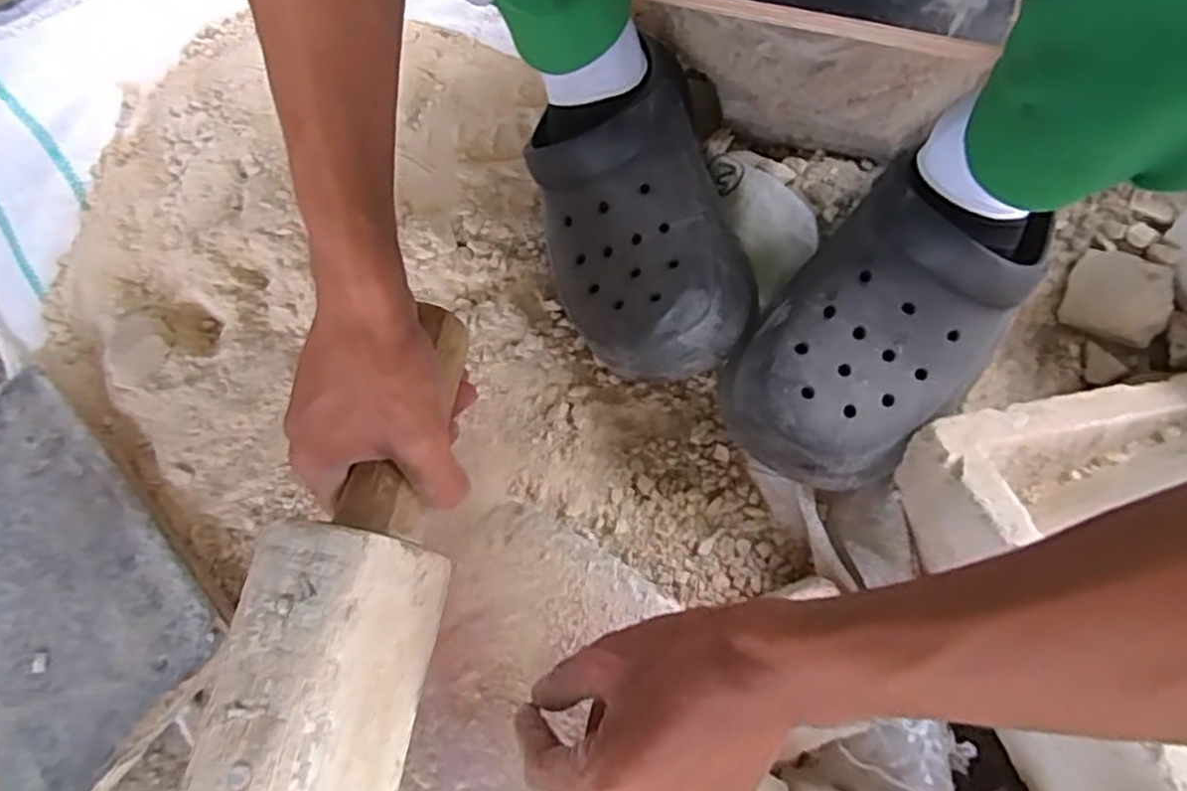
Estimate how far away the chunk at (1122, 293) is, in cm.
48.0
